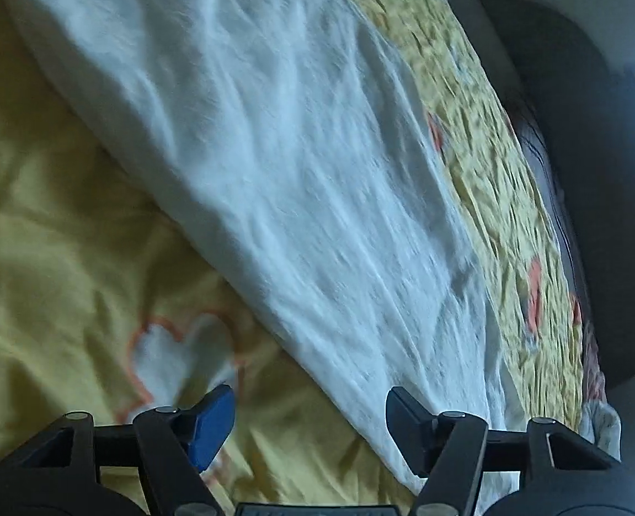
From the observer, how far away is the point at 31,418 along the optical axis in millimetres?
91

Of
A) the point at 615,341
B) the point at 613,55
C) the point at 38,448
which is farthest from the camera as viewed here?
the point at 615,341

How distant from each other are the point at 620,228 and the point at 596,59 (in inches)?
27.16

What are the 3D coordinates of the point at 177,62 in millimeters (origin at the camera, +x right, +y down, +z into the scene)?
(-52, -75, 136)

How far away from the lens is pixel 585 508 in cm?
5.0

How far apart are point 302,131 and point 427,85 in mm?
227

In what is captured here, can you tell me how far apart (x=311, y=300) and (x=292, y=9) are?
0.555 ft

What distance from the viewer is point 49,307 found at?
0.106 meters

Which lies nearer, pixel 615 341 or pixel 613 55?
pixel 613 55

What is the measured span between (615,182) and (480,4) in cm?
81.5

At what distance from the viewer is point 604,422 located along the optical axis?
945 millimetres

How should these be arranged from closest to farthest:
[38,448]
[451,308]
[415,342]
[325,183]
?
[38,448] → [325,183] → [415,342] → [451,308]

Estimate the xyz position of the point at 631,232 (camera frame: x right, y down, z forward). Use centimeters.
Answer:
(128.0, -14.2, 131.8)

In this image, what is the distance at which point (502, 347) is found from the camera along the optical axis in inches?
14.45

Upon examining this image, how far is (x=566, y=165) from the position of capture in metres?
1.302

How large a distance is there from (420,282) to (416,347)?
0.047 m

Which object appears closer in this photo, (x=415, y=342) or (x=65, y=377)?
(x=65, y=377)

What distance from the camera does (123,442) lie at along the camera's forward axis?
8.1cm

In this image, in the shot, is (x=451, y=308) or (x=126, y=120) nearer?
(x=126, y=120)

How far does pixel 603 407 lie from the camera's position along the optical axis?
0.985 metres

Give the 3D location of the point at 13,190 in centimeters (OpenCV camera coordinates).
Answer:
(-9.5, -2.4, 10.2)

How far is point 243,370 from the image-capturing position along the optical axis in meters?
0.156

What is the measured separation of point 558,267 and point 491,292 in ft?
1.684
